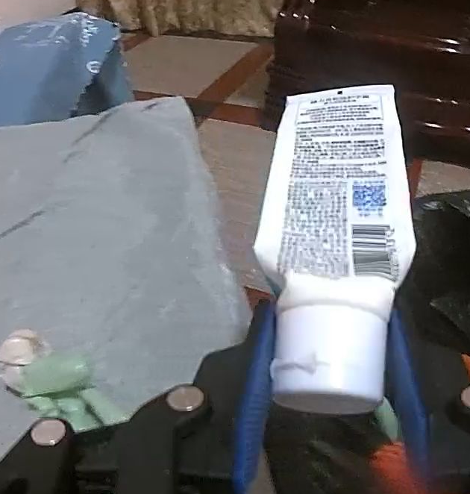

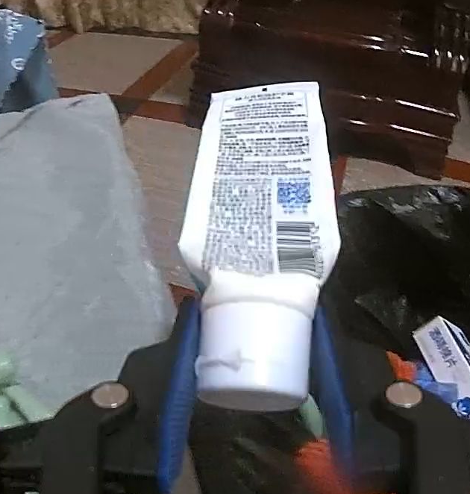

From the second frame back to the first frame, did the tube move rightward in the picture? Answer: Yes
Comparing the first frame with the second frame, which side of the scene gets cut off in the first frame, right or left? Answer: Right
